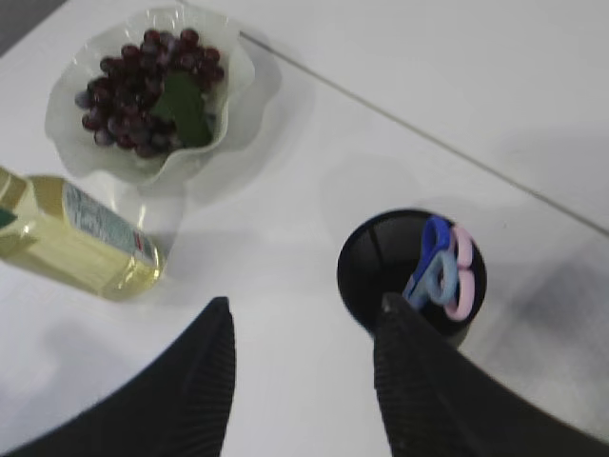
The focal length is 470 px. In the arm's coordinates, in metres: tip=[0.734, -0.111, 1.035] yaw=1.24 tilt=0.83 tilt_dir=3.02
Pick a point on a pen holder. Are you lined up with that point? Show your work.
Pen holder: at (379, 256)
Where the gripper would land if it went straight down: (369, 365)
Error right in the picture ~ 0.014 m
Error up in the picture ~ 0.071 m
Picture right, in the arm's axes = (cos(yaw), sin(yaw)) = (cos(1.24), sin(1.24)) = (0.325, 0.946)
Picture up, in the arm's axes = (-sin(yaw), cos(yaw)) = (-0.946, 0.325)
Move = error right * picture right + error up * picture up = 0.014 * (0.325, 0.946) + 0.071 * (-0.946, 0.325) = (-0.063, 0.036) m
Goal = tip + move = (0.734, -0.111) + (-0.063, 0.036) = (0.671, -0.075) m
Length of the move = sqrt((-0.063)**2 + 0.036**2) = 0.073 m
Lined up (within 0.02 m)? 0.073 >= 0.02, so no
